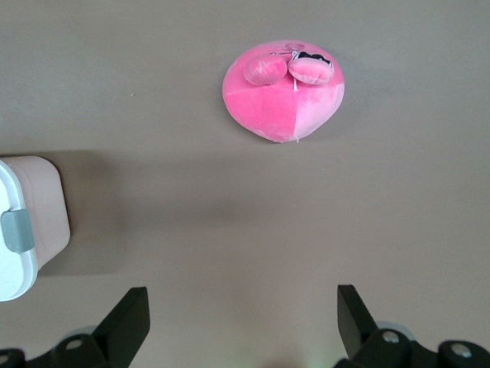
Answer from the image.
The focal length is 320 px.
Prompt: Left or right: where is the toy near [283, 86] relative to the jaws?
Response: That's right.

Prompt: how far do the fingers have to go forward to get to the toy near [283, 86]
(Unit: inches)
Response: 10.9 inches ahead.

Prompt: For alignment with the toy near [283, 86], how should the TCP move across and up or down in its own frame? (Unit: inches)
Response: It's 1.5 inches to the right and 5.7 inches up in the gripper's frame.

